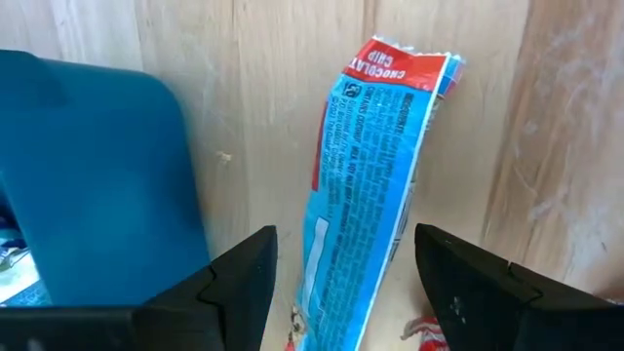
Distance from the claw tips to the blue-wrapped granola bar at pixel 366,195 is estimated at 0.7 in.
